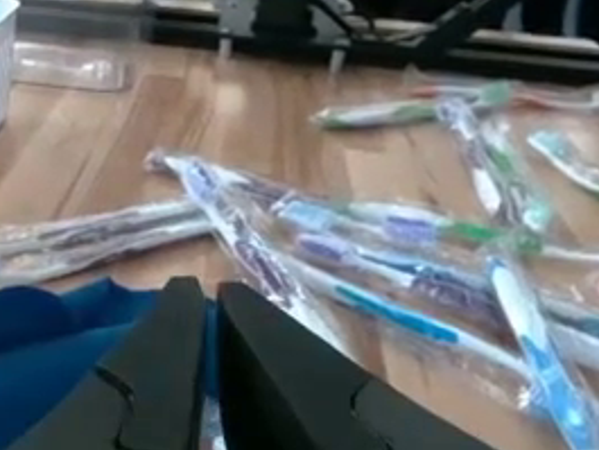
Input: Checking: how far is the spot at pixel (570, 387) from the spot at pixel (304, 202) (metres)? Just the number.
Output: 0.193
Input: Could you work out the distance between the spot at pixel (211, 62) and the spot at pixel (317, 213) (metres)? Just the number.
Output: 0.329
Input: I'm trying to figure out how much farther back the spot at pixel (317, 213) is than the spot at pixel (570, 387). Any idea (metres)? Just the number.
Output: 0.126
Input: How far is the spot at pixel (502, 168) to the spot at pixel (423, 317) (metres)? Just the number.
Output: 0.222
Input: Check whether the distance from the camera to the spot at pixel (333, 308) is below 0.8 meters. (Y/N)
Output: Y.
Input: What distance separates the spot at pixel (502, 168) from the camera (metres)? Just the number.
Output: 0.572
